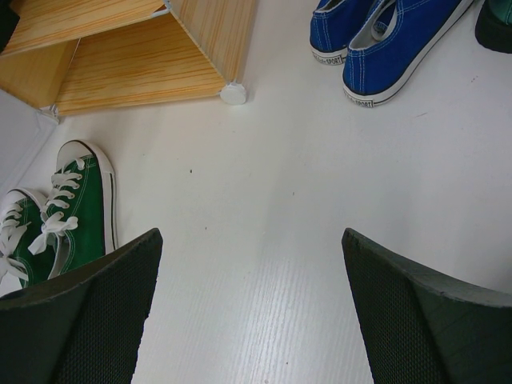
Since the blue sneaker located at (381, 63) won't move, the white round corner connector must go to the right in the image to meet it.
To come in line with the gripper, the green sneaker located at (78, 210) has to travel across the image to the right.
